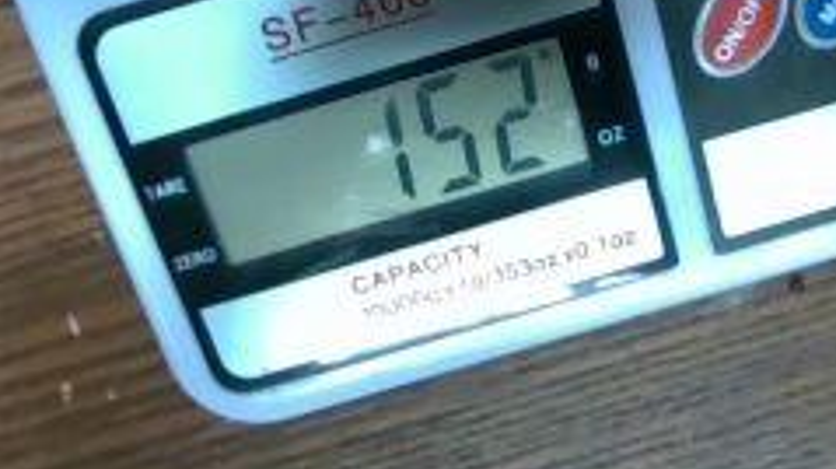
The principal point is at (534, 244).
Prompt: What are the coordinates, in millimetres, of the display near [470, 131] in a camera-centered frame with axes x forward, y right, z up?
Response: 155, -9, 15

